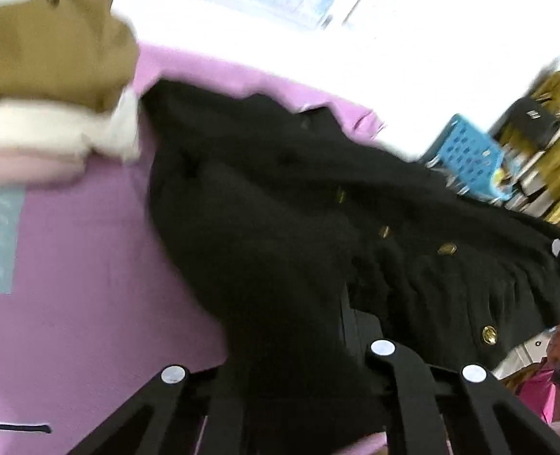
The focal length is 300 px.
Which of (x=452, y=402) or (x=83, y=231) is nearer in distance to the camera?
(x=452, y=402)

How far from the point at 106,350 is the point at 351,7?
59.3 cm

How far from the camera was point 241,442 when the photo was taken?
0.048 metres

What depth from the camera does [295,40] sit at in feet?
1.492

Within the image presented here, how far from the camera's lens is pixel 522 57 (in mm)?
622

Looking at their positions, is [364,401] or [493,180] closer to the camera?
[364,401]

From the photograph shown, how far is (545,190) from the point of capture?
759 millimetres

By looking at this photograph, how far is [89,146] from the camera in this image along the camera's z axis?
0.221 metres

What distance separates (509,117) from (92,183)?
127.2 centimetres

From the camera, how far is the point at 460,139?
801 millimetres

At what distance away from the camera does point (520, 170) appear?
0.817 metres

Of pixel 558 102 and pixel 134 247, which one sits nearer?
pixel 134 247

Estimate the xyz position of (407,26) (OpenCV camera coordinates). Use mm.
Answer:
(253, -425, 474)

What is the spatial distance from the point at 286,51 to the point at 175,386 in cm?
53.9

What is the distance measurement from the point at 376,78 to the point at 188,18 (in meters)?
0.430

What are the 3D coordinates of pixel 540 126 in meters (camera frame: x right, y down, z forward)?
(0.921, -0.363, 0.705)

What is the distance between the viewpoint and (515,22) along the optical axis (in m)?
0.492
